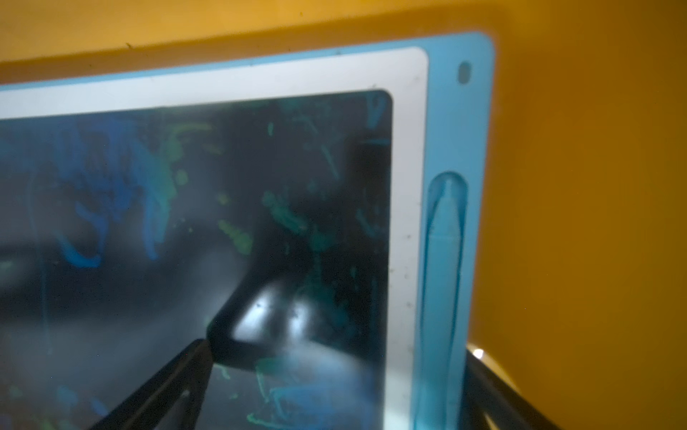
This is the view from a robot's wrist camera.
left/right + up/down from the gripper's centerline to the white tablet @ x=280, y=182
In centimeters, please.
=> About 1.7 centimetres left and 6.1 centimetres up.
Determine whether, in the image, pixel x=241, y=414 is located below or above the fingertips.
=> In the image, pixel x=241, y=414 is below the fingertips.
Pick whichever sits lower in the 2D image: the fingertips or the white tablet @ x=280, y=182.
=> The fingertips are lower in the 2D image.
